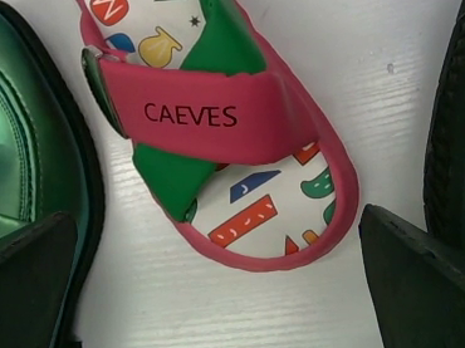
[request] If crop_x is updated from the loafer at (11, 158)'s center x to the flip-flop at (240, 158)'s center x, does the crop move toward the left or right?
A) left
B) right
[reply] B
[request] To spot the loafer near the end of an edge-to-edge sweep of the photo, should the sweep begin at the left or right edge?
A) right
B) left
[reply] A
